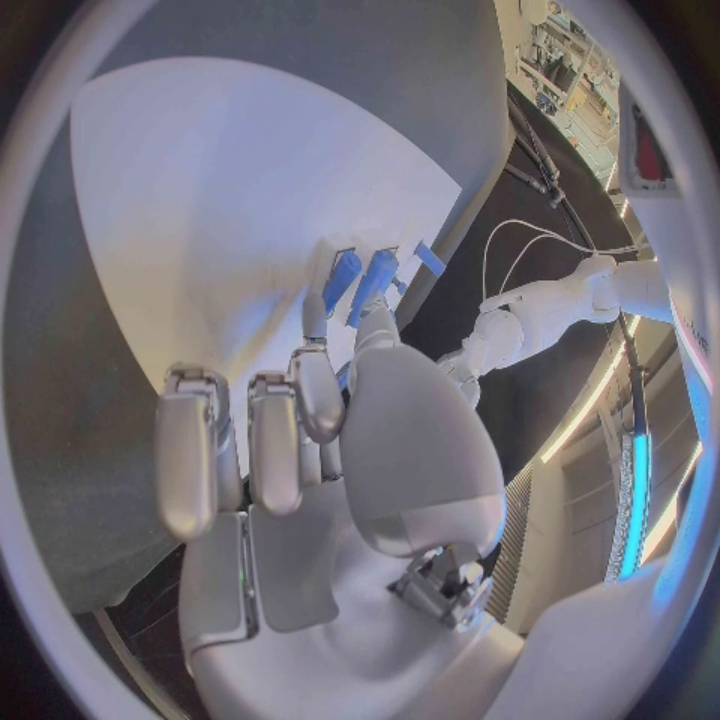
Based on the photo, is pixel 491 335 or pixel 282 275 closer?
pixel 282 275

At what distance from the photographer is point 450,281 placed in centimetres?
63.7

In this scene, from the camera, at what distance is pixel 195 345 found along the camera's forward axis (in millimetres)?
86

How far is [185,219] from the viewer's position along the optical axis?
1.97 inches

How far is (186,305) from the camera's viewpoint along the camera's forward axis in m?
0.07

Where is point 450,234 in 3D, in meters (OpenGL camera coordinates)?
(0.218, 0.223, -0.389)

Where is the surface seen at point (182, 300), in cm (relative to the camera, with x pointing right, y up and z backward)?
(-7.2, 2.0, -6.7)

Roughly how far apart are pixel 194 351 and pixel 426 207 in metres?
0.24

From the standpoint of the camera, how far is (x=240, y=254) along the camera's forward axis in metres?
0.08

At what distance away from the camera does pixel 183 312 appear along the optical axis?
2.77 inches

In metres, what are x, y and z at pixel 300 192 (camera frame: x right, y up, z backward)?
(-0.025, 0.063, -0.082)

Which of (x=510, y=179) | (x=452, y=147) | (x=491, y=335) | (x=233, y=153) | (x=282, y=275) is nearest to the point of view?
(x=233, y=153)

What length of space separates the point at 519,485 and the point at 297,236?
2087 millimetres

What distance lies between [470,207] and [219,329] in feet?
1.72

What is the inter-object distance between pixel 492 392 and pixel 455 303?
1.582 ft

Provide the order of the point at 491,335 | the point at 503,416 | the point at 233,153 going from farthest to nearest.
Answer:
the point at 503,416 → the point at 491,335 → the point at 233,153

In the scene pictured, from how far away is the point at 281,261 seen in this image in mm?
101

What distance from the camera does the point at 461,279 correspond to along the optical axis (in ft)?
2.02

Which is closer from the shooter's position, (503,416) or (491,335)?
(491,335)

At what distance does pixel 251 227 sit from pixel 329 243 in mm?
56

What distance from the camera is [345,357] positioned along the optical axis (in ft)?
1.09

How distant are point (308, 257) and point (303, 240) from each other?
0.039 ft
